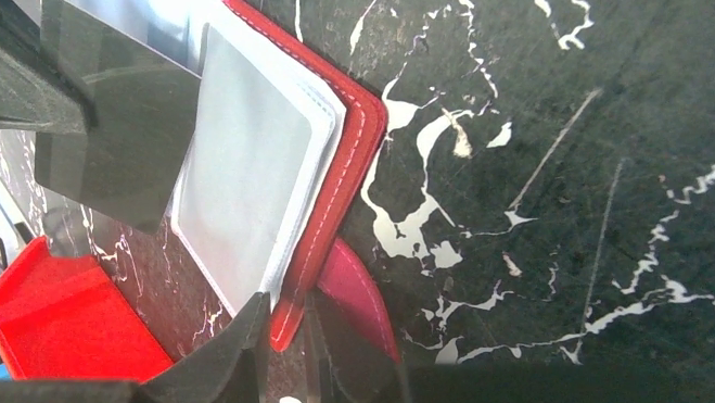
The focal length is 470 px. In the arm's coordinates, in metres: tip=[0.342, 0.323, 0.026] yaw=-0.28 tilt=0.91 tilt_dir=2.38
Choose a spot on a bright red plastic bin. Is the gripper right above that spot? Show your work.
Bright red plastic bin: at (66, 327)
Going straight down, the gripper lands at: (291, 297)
Error right in the image ≈ -0.170 m
Error up in the image ≈ -0.097 m
Image right, in the arm's axes = (cos(yaw), sin(yaw)) = (cos(-0.28), sin(-0.28)) = (0.961, -0.276)
Image up, in the arm's axes = (-sin(yaw), cos(yaw)) = (0.276, 0.961)
Move = error right · image right + error up · image up = -0.170 · (0.961, -0.276) + (-0.097) · (0.276, 0.961) = (-0.190, -0.046) m
Target = tip + move = (0.342, 0.323) + (-0.190, -0.046) = (0.152, 0.277) m
Distance to move = √((-0.190)² + (-0.046)²) = 0.195 m
Lined up (within 0.02 m)? 0.195 ≥ 0.02, so no
